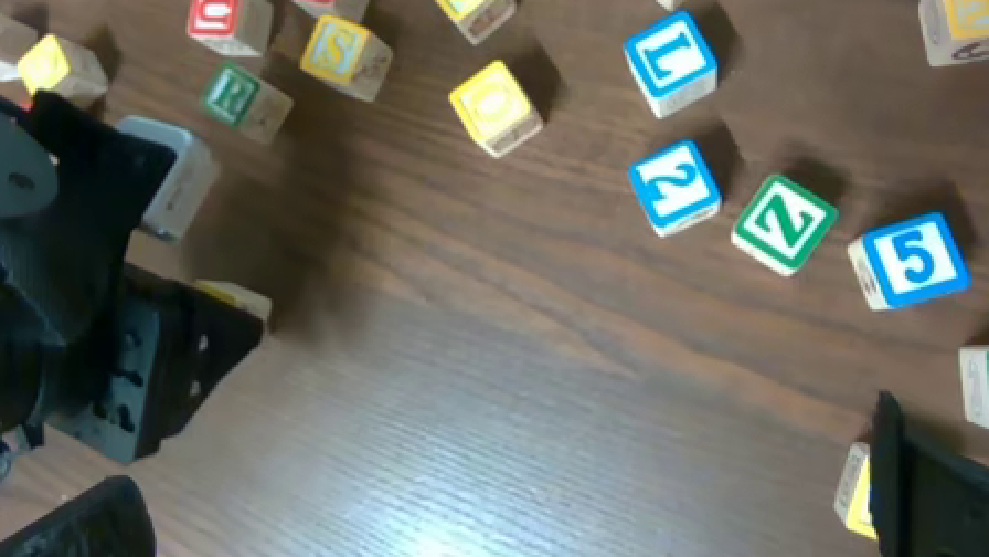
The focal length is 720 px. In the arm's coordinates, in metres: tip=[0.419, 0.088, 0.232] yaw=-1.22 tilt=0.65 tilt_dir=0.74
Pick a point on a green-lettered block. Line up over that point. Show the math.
Green-lettered block: pixel (787, 219)
Spot straight below the gripper: (637, 412)
Gap right in the picture ≈ 0.064 m
Gap up in the picture ≈ 0.078 m
Picture right, in the arm's axes = (cos(yaw), sin(yaw)) = (cos(-1.22), sin(-1.22)) = (0.344, -0.939)
Picture up, in the arm's axes = (-sin(yaw), cos(yaw)) = (0.939, 0.344)
Move = gap right × picture right + gap up × picture up = 0.064 × (0.344, -0.939) + 0.078 × (0.939, 0.344) = (0.095, -0.033) m
Target = tip + move = (0.419, 0.088) + (0.095, -0.033) = (0.514, 0.055) m
Length of the move = √(0.095² + (-0.033)²) = 0.101 m
Lined up already (within 0.02 m)? 0.101 ≥ 0.02, so no
